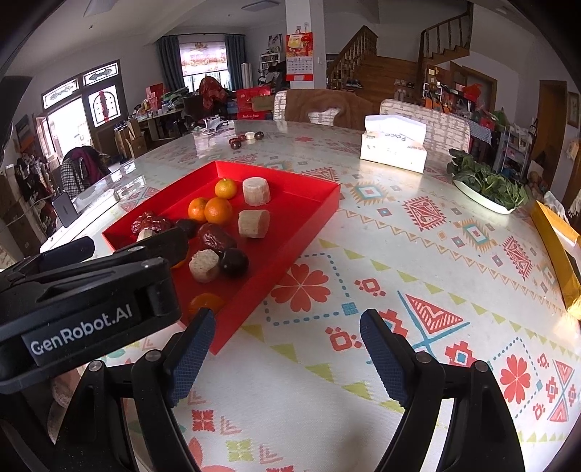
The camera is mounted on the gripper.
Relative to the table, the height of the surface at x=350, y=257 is 0 centimeters.
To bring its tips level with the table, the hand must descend 5 centimeters.
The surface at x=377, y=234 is 0 centimeters above the table.
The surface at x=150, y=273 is 12 centimeters above the table.
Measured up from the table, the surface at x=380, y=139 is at 5 centimeters.
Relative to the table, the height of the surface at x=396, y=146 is 5 centimeters.
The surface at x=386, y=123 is 9 centimeters above the table.
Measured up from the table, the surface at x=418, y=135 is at 8 centimeters.
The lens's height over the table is 16 centimeters.
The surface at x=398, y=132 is 7 centimeters above the table.
